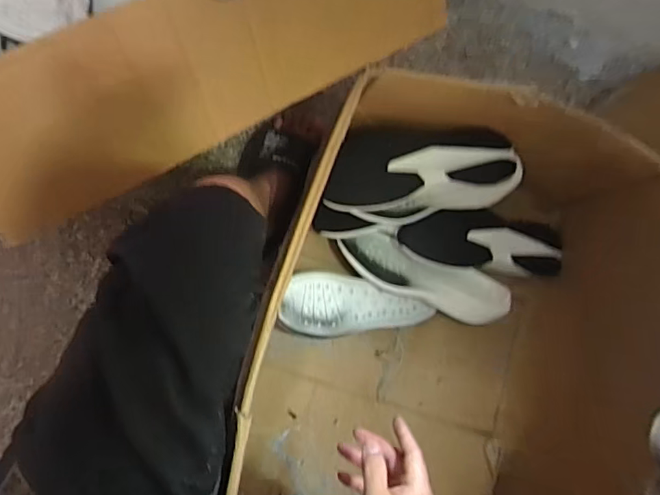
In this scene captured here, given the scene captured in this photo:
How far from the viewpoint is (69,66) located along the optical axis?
17.96 inches

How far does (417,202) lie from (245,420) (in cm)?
44.9

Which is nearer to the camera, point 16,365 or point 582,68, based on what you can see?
point 16,365

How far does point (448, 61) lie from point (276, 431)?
2.630 ft

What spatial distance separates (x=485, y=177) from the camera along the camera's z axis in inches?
33.32

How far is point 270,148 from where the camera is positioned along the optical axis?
2.860 ft

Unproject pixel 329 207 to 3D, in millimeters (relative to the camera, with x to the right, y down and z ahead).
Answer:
(-5, -64, 829)

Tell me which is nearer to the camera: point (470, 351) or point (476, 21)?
point (470, 351)

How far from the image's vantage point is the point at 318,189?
25.85 inches

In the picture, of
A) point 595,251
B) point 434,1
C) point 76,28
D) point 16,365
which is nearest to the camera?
point 76,28

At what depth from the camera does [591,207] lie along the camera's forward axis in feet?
2.951

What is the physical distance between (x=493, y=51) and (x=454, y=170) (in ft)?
1.422

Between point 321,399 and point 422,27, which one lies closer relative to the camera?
point 422,27

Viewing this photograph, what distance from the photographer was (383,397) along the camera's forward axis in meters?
0.941

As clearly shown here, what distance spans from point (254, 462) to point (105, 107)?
0.642m

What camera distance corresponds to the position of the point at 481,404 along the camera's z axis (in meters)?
0.968

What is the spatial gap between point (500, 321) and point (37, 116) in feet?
2.621

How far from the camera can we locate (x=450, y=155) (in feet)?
2.644

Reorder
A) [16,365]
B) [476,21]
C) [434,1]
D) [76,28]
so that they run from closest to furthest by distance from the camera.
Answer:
[76,28], [434,1], [16,365], [476,21]

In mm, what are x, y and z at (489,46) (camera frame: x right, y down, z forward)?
(322, -415, 1109)

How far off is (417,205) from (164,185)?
43.9 centimetres

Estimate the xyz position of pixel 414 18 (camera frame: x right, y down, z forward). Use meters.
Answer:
(0.100, -0.282, 0.648)

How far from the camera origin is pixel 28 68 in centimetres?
43.8
